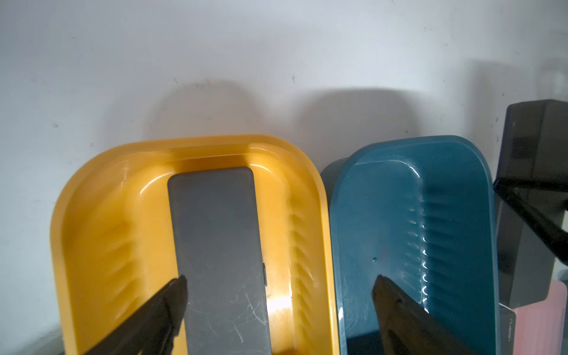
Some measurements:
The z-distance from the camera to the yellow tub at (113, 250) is 0.15 metres.
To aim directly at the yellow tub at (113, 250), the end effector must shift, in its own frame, down.
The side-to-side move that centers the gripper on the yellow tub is 0.13 metres to the left.
